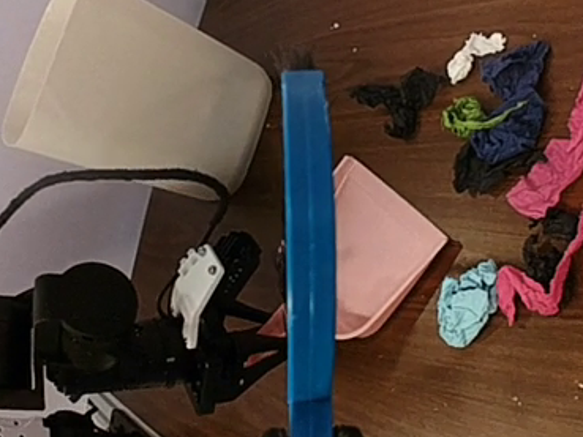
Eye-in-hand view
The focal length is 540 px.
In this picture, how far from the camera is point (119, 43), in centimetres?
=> 49.1 centimetres.
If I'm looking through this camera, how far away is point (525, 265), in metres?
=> 0.331 metres.
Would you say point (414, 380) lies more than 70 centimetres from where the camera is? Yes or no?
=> No.
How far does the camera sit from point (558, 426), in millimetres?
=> 302 millimetres.
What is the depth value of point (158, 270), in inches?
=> 29.5 inches.
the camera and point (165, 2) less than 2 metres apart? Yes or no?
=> Yes.
